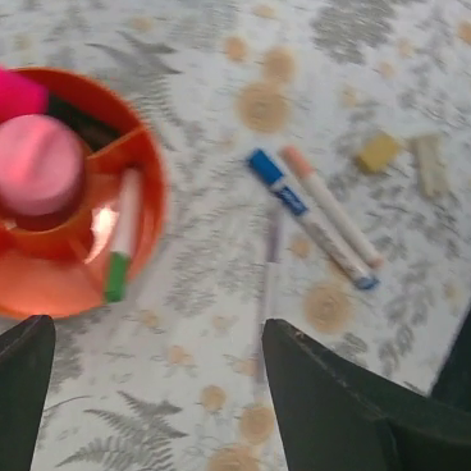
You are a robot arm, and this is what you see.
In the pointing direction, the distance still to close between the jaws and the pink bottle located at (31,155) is 10.0cm.
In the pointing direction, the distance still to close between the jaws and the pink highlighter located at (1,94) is 15.6cm.
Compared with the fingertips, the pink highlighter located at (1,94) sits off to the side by 8.3cm to the left.
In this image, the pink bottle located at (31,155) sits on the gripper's left.
